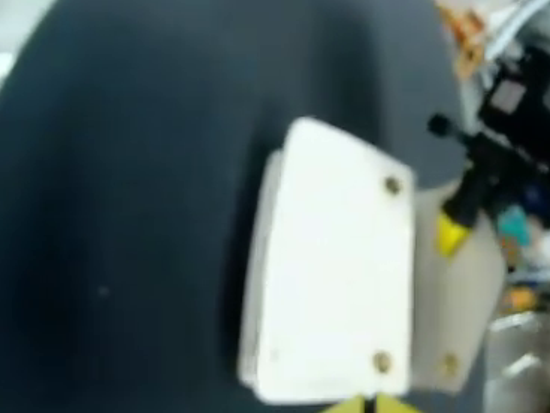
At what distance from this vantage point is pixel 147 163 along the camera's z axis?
22.5 centimetres

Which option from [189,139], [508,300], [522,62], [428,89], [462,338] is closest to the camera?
[522,62]

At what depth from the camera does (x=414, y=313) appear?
0.844ft

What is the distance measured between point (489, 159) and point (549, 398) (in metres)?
4.362

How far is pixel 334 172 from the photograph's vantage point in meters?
0.235

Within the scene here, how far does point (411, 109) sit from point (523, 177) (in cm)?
28.6

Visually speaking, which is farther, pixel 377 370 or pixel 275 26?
pixel 275 26

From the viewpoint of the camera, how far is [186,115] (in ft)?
0.820

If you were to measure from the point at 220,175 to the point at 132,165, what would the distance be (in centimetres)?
7.2

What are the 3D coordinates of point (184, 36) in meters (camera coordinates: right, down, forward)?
(-0.095, -0.160, 0.264)

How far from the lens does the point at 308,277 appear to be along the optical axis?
0.662 feet

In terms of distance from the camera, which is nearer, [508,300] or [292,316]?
[292,316]

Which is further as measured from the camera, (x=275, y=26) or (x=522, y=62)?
(x=275, y=26)

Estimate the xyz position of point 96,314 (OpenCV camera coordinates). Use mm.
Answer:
(-124, 61, 180)

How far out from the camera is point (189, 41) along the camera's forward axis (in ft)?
0.869

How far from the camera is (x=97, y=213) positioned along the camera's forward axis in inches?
7.80

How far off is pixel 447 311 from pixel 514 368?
336.6 cm

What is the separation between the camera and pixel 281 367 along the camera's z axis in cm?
17.5

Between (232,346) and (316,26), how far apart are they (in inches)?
14.62

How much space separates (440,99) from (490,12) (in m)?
2.885

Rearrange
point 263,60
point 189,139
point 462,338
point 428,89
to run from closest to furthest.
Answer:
point 462,338 < point 189,139 < point 263,60 < point 428,89

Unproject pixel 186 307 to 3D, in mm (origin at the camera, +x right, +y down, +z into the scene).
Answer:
(-66, 67, 214)

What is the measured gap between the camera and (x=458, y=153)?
1.627 ft
